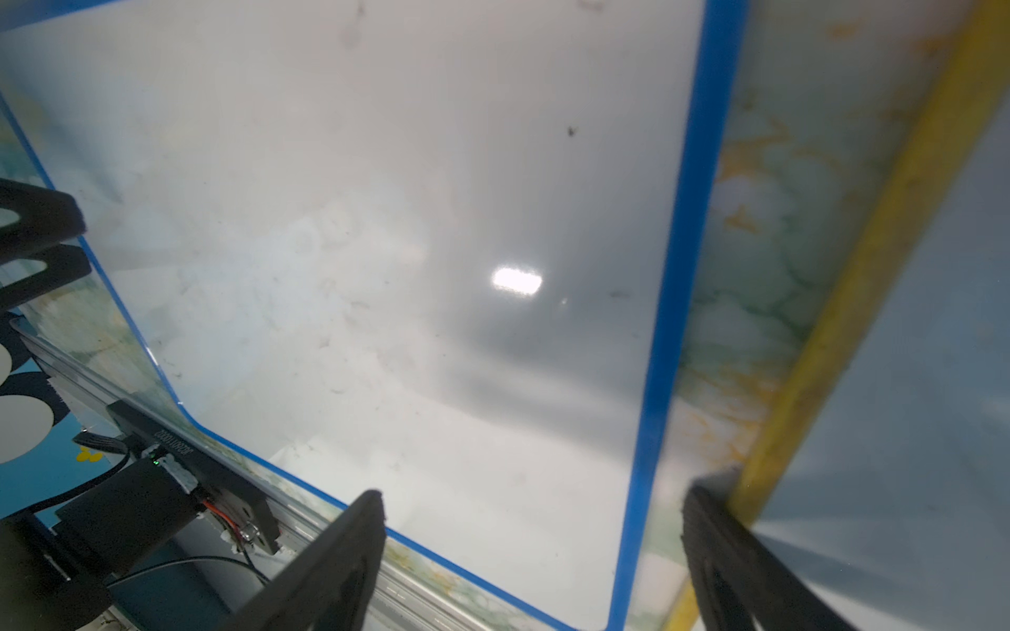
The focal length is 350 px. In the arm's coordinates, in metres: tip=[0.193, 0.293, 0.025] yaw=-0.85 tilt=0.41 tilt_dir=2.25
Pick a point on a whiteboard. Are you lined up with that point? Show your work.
Whiteboard: pixel (376, 189)
Where the gripper would land: (546, 453)
Gap right in the picture ~ -0.049 m
Gap up in the picture ~ 0.073 m
Picture right, in the arm's axes = (cos(yaw), sin(yaw)) = (cos(-0.85), sin(-0.85)) = (0.660, -0.751)
Picture up, in the arm's axes = (-sin(yaw), cos(yaw)) = (0.751, 0.660)
Move = gap right * picture right + gap up * picture up = -0.049 * (0.660, -0.751) + 0.073 * (0.751, 0.660) = (0.022, 0.085) m
Goal = tip + move = (0.193, 0.293) + (0.022, 0.085) = (0.215, 0.378) m
Length of the move = sqrt(0.022**2 + 0.085**2) = 0.088 m
Lined up (within 0.02 m)? 0.088 >= 0.02, so no
